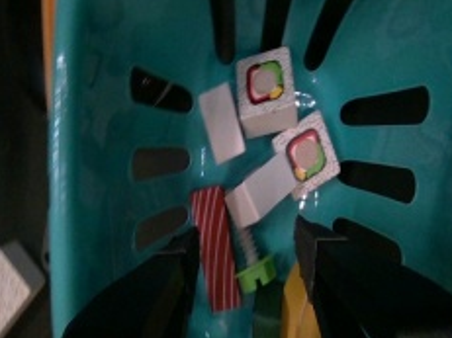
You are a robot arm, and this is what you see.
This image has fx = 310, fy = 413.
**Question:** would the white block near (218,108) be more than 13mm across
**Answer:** Yep.

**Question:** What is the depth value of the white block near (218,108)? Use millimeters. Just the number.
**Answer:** 218

